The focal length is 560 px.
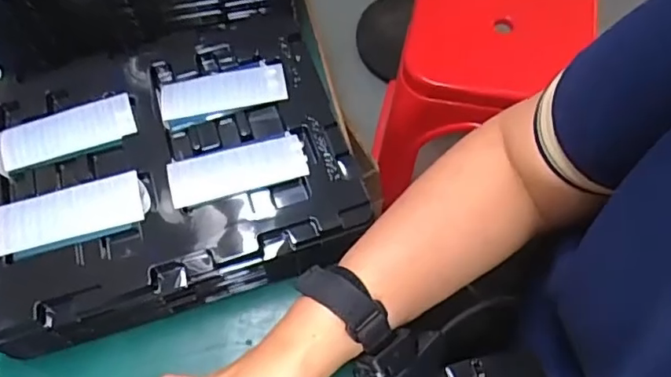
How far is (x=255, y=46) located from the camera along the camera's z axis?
21.11 inches

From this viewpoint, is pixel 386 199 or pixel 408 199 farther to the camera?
pixel 386 199

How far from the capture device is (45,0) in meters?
0.456

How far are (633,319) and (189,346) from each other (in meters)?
0.294

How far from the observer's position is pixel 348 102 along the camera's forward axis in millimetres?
1315

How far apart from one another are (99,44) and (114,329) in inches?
10.14

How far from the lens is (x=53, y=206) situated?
0.401 metres

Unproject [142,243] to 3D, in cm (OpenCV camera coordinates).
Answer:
(-13.6, 3.9, 39.5)

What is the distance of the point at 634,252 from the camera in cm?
26.2

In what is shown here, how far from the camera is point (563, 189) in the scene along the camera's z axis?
0.355 metres

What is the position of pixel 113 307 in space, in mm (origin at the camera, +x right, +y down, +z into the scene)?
(-152, 81, 383)

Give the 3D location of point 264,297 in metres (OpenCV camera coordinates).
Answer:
(-0.055, 0.084, 0.430)

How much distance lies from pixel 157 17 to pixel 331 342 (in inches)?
12.88

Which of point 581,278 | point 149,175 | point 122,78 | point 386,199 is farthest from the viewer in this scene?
point 386,199

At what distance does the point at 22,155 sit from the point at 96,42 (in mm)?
135

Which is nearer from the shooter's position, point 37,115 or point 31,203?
point 31,203

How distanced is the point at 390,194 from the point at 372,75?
496mm

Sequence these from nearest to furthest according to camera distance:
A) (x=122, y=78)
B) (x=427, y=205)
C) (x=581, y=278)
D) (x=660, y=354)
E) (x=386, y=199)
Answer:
(x=660, y=354)
(x=581, y=278)
(x=427, y=205)
(x=122, y=78)
(x=386, y=199)

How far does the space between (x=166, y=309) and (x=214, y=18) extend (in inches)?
10.31

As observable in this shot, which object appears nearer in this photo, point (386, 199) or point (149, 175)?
point (149, 175)

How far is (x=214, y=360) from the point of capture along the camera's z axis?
0.405 meters

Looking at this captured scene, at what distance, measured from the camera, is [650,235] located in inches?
9.93

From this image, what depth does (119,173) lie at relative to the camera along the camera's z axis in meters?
0.410
